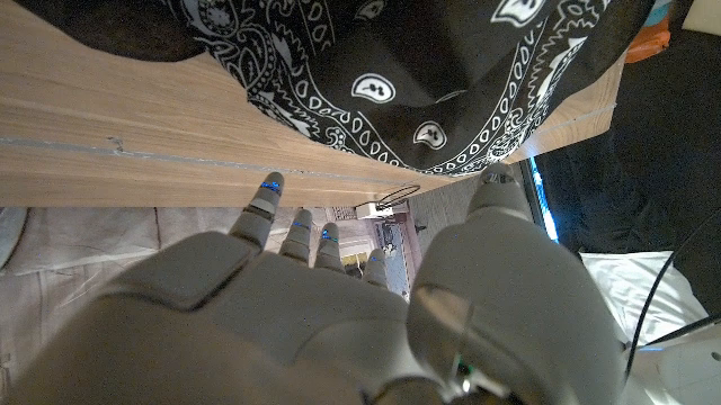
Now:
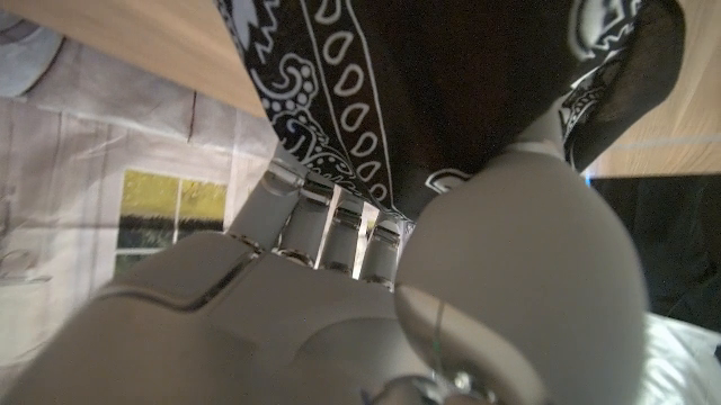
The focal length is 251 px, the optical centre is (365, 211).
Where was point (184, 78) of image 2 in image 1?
[143, 202]
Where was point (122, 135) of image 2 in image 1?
[98, 270]
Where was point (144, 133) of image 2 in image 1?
[117, 260]
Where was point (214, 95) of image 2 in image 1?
[173, 205]
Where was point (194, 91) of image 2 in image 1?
[154, 207]
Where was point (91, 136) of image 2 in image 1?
[70, 282]
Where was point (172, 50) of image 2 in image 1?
[129, 189]
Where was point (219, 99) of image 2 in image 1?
[178, 206]
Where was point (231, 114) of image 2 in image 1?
[192, 214]
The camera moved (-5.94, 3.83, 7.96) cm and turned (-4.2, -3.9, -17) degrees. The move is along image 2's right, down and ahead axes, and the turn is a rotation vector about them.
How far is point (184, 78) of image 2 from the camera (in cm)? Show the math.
In image 1: (143, 202)
Lens distortion: small, but non-square pixels can throw off triangulation
Depth: about 42.3 cm
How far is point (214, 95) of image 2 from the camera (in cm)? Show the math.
In image 1: (173, 205)
Lens distortion: small, but non-square pixels can throw off triangulation
Depth: about 47.1 cm
